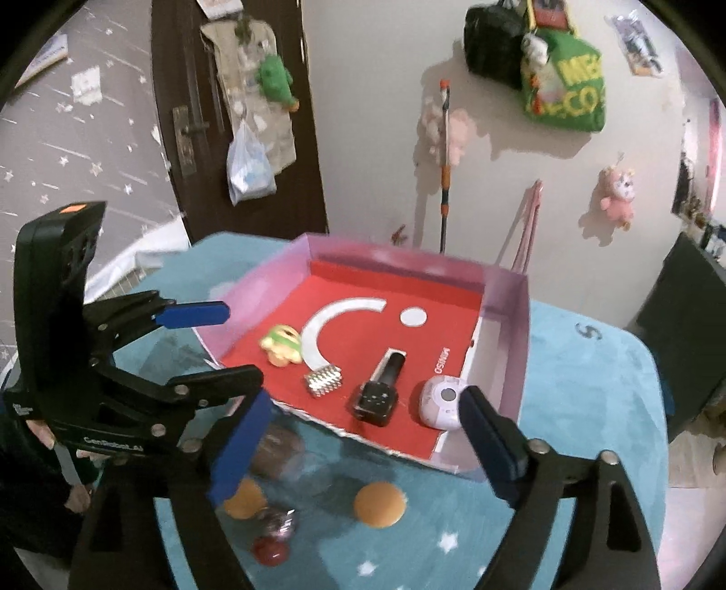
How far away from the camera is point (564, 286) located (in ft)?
3.531

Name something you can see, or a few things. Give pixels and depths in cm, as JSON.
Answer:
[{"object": "tray", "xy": [508, 326], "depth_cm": 31.2}]

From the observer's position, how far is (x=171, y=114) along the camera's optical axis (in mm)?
552

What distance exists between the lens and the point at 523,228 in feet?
3.387

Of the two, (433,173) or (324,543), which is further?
(433,173)

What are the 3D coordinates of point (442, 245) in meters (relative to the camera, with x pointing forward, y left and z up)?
(1.127, -0.336, 0.297)

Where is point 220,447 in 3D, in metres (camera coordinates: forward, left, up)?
(0.068, 0.043, -0.040)

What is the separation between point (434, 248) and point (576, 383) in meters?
1.173

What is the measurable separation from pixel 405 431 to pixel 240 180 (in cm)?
96.4

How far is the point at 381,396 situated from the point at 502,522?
6.06 inches

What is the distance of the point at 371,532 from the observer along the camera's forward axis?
164mm

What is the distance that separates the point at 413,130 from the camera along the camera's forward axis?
39.29 inches

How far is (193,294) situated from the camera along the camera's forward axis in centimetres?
43.5

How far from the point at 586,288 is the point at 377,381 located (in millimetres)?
1318

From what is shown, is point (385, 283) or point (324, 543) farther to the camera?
point (385, 283)

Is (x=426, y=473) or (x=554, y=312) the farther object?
(x=554, y=312)

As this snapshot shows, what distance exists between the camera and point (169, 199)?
2.108 feet

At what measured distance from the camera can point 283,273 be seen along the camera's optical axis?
1.243ft
